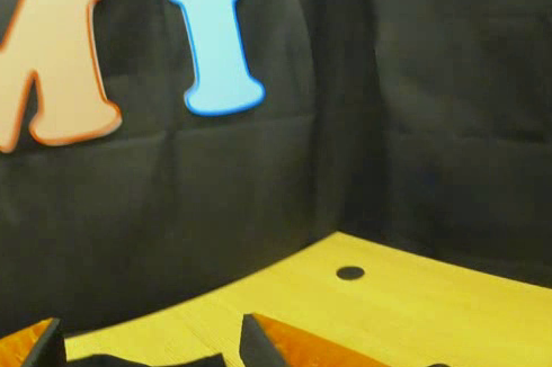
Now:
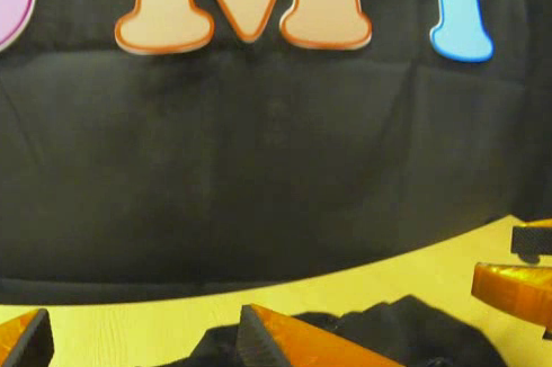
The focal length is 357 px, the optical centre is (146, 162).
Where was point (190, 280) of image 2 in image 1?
hidden
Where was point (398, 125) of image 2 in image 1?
[165, 187]
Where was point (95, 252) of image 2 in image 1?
out of view
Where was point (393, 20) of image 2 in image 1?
[144, 96]
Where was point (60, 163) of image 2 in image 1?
out of view
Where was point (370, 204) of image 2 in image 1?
[158, 257]
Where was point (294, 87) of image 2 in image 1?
[50, 178]
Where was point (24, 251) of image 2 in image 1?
out of view
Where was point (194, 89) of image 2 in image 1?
out of view
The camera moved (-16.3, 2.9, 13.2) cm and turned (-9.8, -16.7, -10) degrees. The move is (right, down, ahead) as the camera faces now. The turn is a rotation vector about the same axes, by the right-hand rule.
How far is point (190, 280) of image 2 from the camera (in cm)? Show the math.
In image 1: hidden, so can't triangulate
Estimated depth ~ 46.9 cm
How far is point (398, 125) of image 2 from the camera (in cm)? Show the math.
In image 1: (165, 187)
Lens distortion: too large to triangulate
Estimated depth ~ 41.4 cm
